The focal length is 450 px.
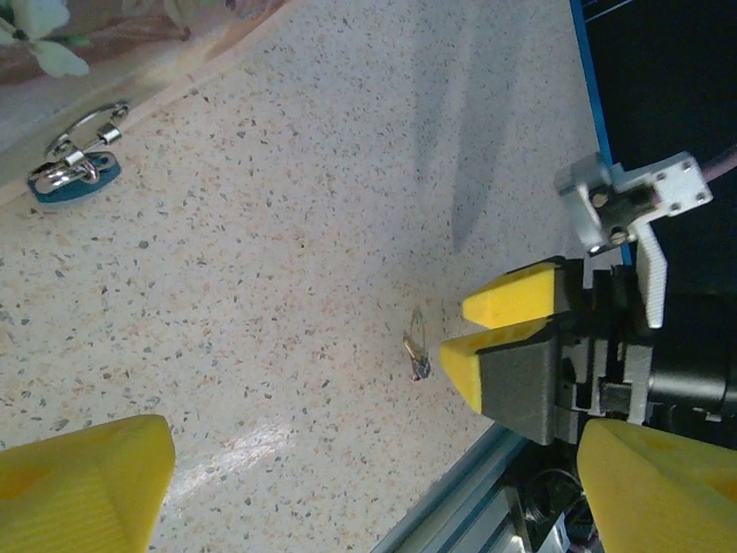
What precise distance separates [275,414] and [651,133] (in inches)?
22.99

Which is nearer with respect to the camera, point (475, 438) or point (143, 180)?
point (143, 180)

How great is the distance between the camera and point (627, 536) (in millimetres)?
77

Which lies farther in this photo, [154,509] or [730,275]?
[730,275]

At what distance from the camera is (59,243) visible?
6.26 inches

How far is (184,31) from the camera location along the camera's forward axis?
0.359 ft

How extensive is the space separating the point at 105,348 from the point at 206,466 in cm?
6.5

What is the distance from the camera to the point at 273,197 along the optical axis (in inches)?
8.74

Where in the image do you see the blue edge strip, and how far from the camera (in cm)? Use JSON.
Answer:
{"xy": [587, 74], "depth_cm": 56.4}

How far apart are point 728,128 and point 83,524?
666mm

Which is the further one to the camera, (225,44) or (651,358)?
(651,358)

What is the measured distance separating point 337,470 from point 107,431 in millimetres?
173

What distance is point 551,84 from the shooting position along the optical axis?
463 mm

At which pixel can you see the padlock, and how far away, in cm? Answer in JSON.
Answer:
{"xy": [75, 173], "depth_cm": 11.3}

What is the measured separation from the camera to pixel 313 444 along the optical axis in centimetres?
22.5

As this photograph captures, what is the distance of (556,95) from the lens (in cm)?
47.0

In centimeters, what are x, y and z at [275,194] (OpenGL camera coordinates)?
(-4.6, 4.1, -22.3)

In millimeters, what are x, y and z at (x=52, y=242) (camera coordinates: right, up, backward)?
(-112, 12, -158)

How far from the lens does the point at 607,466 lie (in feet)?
0.273
